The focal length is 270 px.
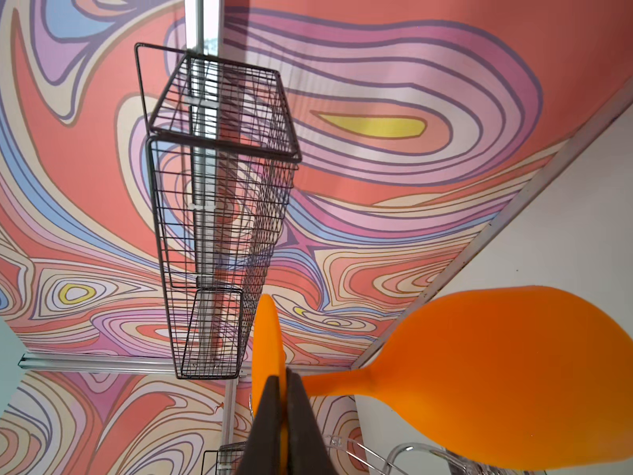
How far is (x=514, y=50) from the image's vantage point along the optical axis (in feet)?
1.048

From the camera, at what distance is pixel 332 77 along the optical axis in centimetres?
31.1

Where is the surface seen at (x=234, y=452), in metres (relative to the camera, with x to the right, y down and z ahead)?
(-0.214, 0.521, 0.663)

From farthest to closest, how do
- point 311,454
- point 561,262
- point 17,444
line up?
point 17,444, point 561,262, point 311,454

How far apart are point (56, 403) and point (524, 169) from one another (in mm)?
1117

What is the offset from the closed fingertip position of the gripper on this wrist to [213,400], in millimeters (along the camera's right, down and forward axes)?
(-288, 396, 649)

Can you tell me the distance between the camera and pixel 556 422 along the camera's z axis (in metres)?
0.119

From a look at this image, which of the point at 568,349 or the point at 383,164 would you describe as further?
the point at 383,164

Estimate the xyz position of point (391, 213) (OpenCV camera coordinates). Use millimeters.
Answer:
(121, -36, 466)

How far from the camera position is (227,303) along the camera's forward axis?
1.972 feet

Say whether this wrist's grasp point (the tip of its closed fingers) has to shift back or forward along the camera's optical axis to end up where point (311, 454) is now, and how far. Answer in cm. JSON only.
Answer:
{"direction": "back", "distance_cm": 3.3}

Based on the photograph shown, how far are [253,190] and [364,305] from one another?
0.398 meters

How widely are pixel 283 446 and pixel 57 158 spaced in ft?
1.511

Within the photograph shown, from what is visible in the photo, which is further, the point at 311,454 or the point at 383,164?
the point at 383,164

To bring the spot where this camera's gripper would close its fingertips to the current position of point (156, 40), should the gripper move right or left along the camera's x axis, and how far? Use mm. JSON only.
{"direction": "left", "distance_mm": 153}

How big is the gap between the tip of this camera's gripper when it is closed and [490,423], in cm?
9.0

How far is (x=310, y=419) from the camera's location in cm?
7.1

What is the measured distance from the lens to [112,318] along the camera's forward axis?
59.1 centimetres

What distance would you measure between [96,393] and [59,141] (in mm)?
683

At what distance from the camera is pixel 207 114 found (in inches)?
10.52

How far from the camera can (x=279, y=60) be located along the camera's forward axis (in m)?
0.291

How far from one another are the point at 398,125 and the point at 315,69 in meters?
0.128

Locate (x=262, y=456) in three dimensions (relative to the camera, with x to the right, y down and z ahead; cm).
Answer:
(-1.2, 4.6, 5.9)

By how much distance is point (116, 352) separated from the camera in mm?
697

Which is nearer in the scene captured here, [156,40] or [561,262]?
[156,40]

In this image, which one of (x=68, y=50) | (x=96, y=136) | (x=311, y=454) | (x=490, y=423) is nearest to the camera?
(x=311, y=454)
